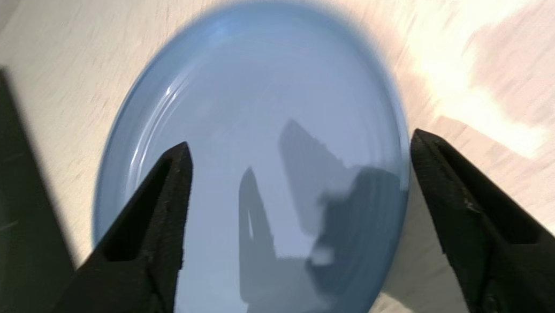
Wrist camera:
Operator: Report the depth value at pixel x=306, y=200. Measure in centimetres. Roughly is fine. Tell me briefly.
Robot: Approximately 19 centimetres.
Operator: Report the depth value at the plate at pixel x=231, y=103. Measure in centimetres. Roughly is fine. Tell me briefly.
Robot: 23 centimetres, roughly.
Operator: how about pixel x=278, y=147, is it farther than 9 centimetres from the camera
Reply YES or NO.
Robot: YES
